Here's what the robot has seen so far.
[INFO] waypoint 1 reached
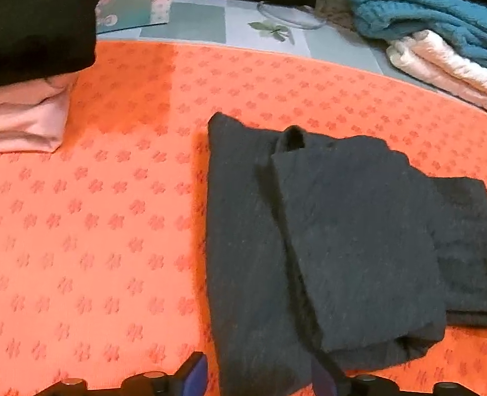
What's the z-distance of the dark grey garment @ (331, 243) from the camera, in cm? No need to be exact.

roughly 22 centimeters

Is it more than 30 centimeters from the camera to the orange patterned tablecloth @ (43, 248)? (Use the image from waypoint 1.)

no

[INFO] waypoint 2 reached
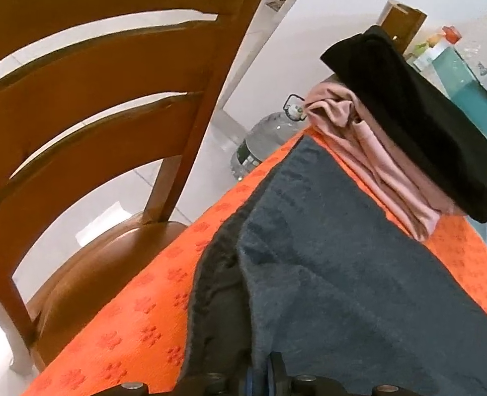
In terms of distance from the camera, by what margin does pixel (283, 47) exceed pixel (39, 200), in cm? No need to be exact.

roughly 92 centimeters

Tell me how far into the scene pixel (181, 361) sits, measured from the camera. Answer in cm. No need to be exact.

roughly 18 centimeters

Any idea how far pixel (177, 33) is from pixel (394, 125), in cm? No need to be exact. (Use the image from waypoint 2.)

roughly 25 centimeters

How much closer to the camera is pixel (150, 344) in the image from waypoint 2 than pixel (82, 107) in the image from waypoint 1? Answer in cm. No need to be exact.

11 centimeters

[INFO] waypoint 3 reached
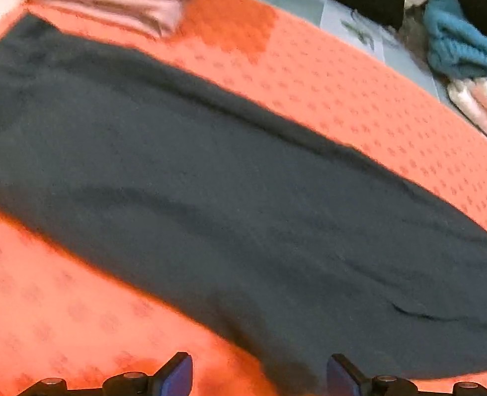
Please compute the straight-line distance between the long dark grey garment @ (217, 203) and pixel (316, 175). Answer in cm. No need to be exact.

roughly 8 centimeters

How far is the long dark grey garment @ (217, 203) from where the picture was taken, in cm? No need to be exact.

roughly 22 centimeters

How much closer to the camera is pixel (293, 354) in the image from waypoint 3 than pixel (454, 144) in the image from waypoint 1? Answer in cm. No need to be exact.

20 centimeters

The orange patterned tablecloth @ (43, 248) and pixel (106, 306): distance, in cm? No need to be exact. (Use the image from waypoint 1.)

roughly 6 centimeters

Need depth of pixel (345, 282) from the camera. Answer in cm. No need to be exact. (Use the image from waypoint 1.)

roughly 21 centimeters

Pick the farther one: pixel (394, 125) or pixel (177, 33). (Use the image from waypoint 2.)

pixel (177, 33)

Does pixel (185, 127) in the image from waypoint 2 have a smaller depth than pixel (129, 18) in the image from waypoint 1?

no

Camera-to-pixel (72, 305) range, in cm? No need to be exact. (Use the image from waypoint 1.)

roughly 20 centimeters

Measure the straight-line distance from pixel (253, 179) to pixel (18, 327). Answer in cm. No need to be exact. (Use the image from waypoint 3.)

roughly 17 centimeters

